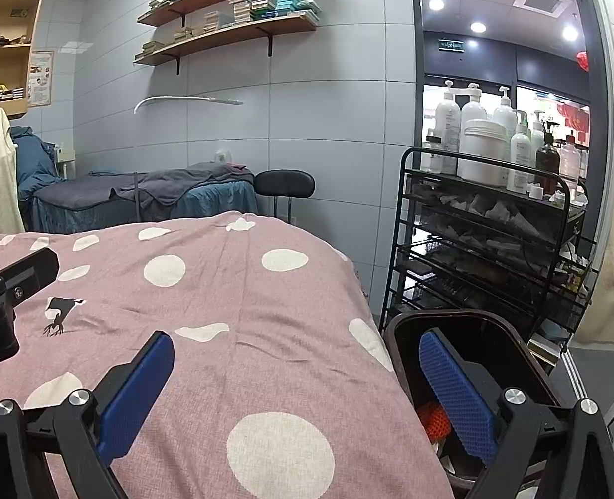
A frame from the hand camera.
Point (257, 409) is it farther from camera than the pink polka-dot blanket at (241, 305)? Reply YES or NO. NO
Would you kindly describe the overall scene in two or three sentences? This is an indoor room with grey panelled walls, where a large pink cover with pale spots fills much of the foreground. On the right, a black rack holds a row of bottles beside a dark open container, and further back there is another surface draped in blue and grey fabric. Wooden shelves are mounted high on the wall, and the gripper's blue-padded fingers appear along the bottom.
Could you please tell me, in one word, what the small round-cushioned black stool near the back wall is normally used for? Sitting
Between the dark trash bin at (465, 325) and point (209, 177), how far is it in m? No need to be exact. 1.12 m
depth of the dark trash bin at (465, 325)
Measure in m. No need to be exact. 0.44 m
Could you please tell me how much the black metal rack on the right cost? I'm afraid the photo doesn't show what the rack cost, so I can't tell.
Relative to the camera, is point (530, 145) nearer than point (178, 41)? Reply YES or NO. YES
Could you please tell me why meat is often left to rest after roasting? So it keeps its juices when cut.
